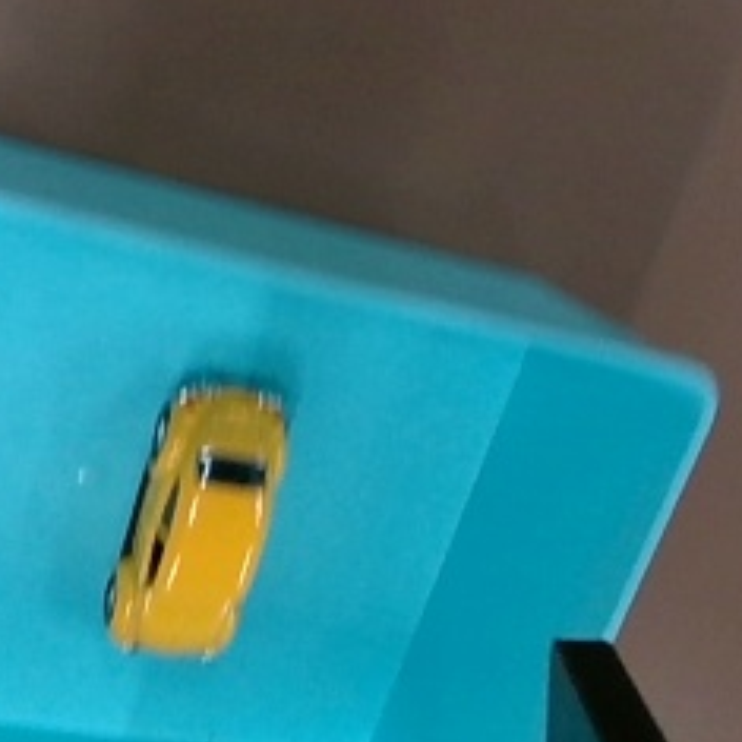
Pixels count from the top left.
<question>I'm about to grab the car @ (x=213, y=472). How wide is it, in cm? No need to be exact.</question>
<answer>~5 centimeters</answer>
